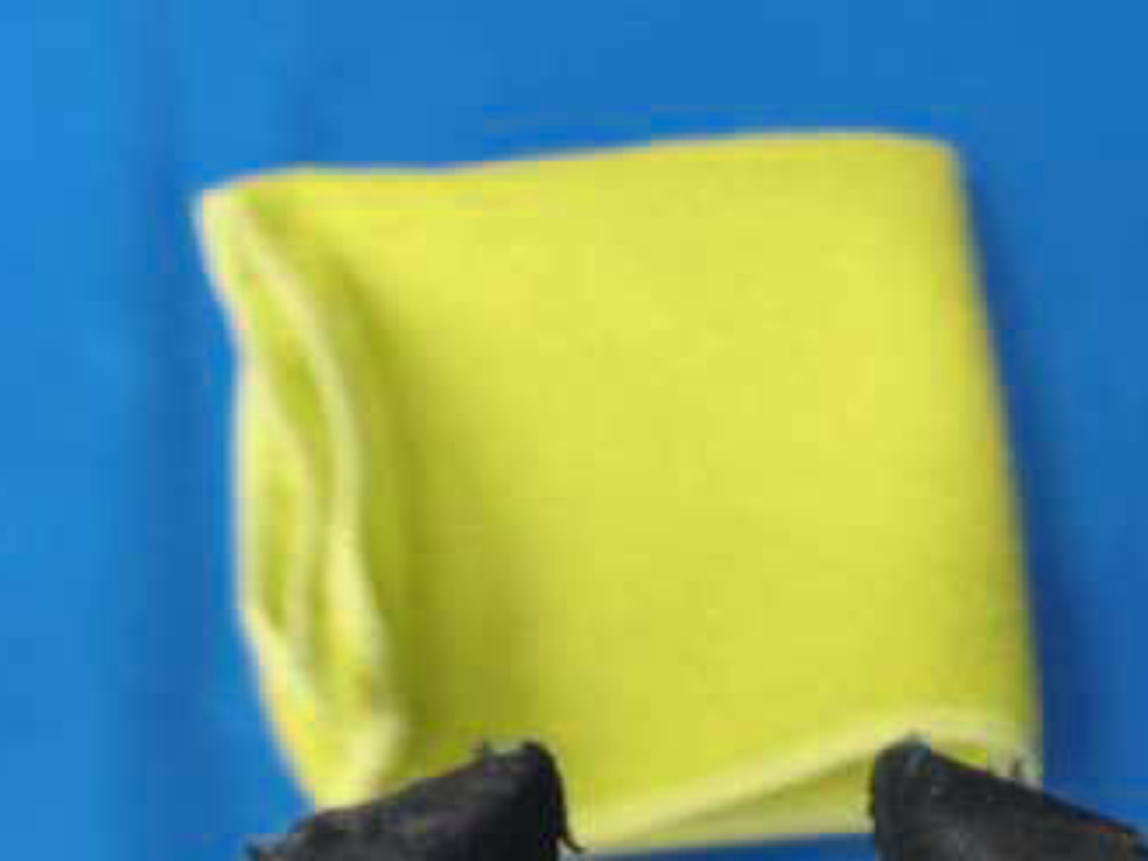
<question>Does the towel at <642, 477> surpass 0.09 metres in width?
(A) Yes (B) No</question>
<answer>A</answer>
